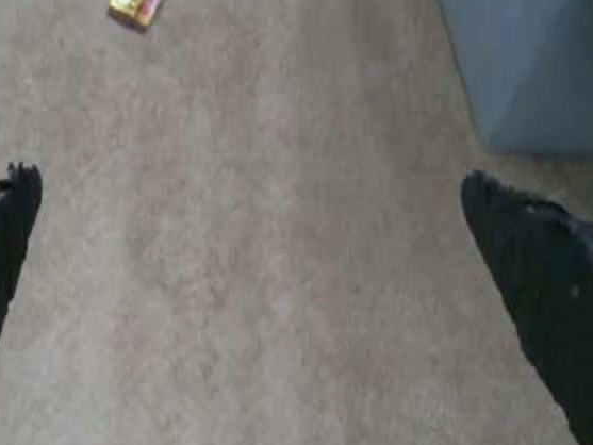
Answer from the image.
Q: What depth does the camera see point (272,178) at? Use mm. No need to be exact. Just the number.
A: 497
Q: In this photo, does point (404,139) lie less than 300 mm from the point the shot was taken from? (Y/N)
A: N.
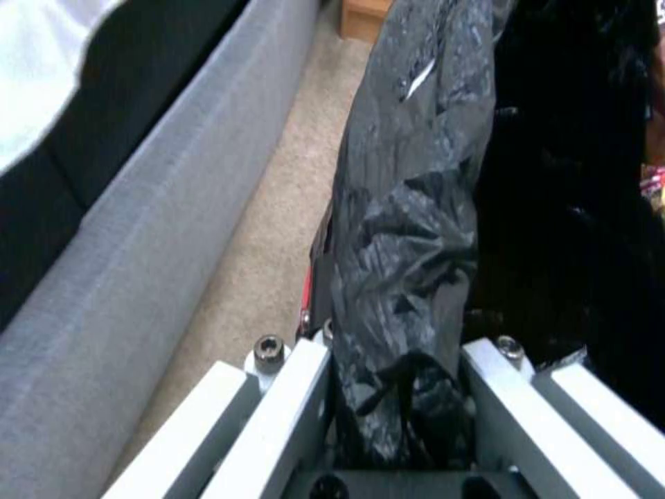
Q: What depth does the camera see point (285,226) at? Use mm. No need to be exact. Just the number.
A: 548
Q: In this photo, does point (20,334) lie less than 100 mm from the point the shot was taken from? (Y/N)
A: N.
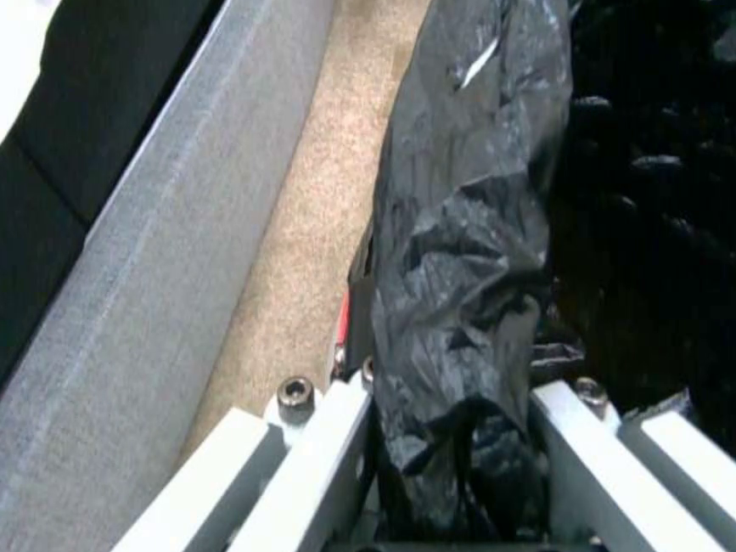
Q: What depth does the camera see point (297,228) at? Use mm. No need to be exact. Just the number.
A: 554
Q: In this photo, does point (571,475) lie less than 30 mm from the point the shot was taken from? (Y/N)
A: N.
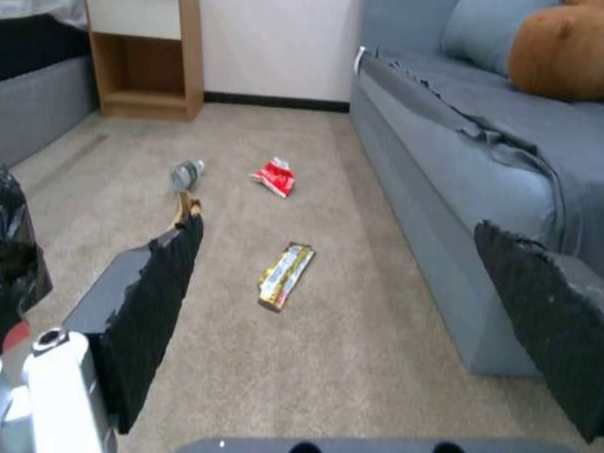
Q: What depth does the camera see point (88,270) at? Use mm. No need to be exact. Just the number.
A: 720
Q: In this photo, does point (596,63) lie less than 2000 mm from the point the shot was taken from? (Y/N)
A: Y.
